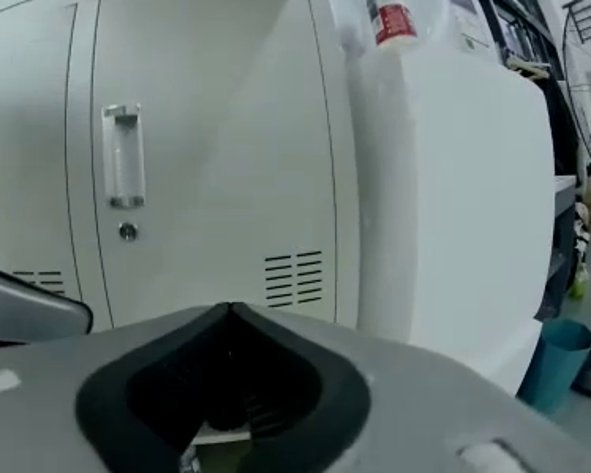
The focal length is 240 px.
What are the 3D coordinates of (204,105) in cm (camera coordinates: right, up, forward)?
(-8.5, 12.9, 19.9)

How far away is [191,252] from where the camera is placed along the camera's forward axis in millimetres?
226

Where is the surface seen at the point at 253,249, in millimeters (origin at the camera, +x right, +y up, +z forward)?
(-42, -14, 248)

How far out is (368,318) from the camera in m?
0.309

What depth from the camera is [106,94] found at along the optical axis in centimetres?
15.9

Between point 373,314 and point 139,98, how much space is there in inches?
14.08

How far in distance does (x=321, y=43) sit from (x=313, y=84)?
0.057 m

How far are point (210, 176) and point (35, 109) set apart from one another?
21.1 cm

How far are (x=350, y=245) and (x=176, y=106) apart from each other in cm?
24.3

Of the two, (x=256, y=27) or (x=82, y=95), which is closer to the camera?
(x=82, y=95)

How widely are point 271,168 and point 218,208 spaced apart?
6.7 centimetres

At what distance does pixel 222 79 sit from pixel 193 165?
94 millimetres

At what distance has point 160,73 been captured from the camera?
0.175m

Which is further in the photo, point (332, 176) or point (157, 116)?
point (332, 176)

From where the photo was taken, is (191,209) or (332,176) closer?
(191,209)

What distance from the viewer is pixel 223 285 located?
24.5cm

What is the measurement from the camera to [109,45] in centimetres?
14.6

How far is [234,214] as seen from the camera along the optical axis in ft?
0.766

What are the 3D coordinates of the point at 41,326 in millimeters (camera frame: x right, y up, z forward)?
(-131, -59, 84)

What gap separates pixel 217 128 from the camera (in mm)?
209

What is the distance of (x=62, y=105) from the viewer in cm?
14.1
